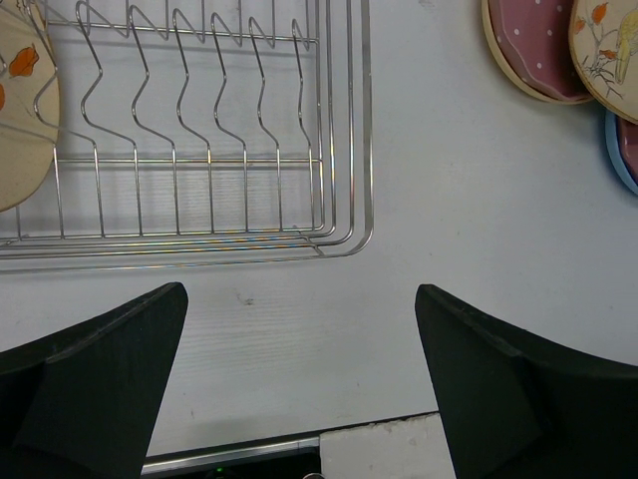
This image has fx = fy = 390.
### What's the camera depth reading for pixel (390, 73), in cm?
39.5

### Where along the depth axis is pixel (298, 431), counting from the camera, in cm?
38.9

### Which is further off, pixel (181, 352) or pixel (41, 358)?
pixel (181, 352)

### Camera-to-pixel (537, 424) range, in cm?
6.9

